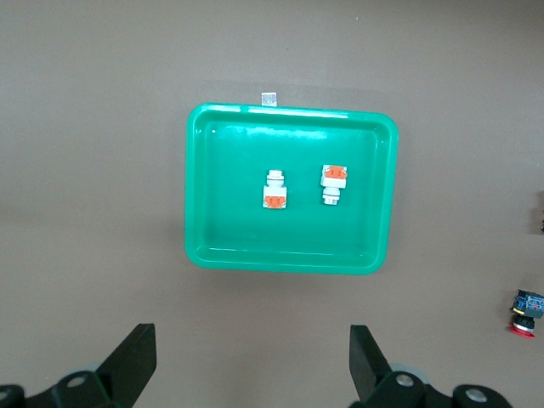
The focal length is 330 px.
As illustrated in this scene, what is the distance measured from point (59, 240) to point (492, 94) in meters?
0.765

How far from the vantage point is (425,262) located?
579 millimetres

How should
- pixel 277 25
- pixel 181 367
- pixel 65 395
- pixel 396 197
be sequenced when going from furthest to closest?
pixel 181 367 > pixel 396 197 > pixel 277 25 > pixel 65 395

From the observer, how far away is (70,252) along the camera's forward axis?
1.843 feet

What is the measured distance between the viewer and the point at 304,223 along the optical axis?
564 millimetres

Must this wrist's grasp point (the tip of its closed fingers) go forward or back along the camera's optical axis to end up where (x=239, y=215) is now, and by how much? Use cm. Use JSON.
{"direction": "forward", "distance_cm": 39.4}

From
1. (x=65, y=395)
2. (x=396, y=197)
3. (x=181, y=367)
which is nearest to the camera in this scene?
(x=65, y=395)

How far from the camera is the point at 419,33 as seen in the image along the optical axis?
20.45 inches

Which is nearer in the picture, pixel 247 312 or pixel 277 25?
pixel 277 25

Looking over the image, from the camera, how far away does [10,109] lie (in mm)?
523

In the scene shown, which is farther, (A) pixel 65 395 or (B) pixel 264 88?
(B) pixel 264 88

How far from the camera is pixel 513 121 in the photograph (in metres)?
0.544

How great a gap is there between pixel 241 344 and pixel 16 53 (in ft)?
1.977

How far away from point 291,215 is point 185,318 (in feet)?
0.866

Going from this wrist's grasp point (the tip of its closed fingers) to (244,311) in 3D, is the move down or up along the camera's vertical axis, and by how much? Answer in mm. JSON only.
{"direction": "down", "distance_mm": 122}

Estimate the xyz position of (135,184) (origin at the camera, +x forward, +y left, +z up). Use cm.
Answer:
(54.6, 23.1, 3.9)

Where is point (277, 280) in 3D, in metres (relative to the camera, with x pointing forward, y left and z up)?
(0.578, -0.005, -0.127)

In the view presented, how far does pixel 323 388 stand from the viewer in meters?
0.613

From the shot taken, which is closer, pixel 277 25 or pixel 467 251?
pixel 277 25

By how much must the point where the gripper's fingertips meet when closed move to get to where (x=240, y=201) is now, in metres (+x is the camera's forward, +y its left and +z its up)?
(0.391, 0.048, 0.072)

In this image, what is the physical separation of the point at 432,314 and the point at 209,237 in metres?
0.424

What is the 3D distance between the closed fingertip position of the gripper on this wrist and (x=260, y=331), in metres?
0.457

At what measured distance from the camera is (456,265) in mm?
582

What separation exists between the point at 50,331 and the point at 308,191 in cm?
52.1

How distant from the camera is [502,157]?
0.553 metres

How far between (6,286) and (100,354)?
0.200m

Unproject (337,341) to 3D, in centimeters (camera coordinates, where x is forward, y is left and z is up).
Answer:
(59.9, -11.4, -24.4)
